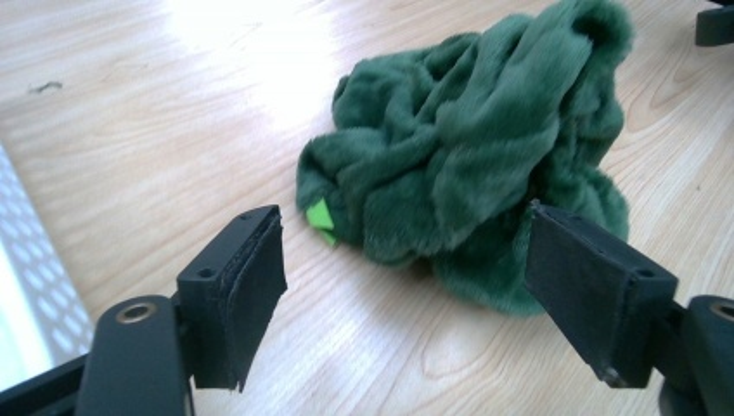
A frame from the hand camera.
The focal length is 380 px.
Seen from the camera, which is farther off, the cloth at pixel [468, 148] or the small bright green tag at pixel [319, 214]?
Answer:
The small bright green tag.
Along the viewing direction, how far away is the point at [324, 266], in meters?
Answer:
~0.186 meters.
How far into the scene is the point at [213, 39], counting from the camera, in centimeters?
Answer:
~30.0 centimeters.
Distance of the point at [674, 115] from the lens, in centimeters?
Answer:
~27.1 centimeters.
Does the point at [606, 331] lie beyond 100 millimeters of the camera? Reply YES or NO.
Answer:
NO.
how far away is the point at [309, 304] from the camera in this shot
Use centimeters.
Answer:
~17.5 centimeters.
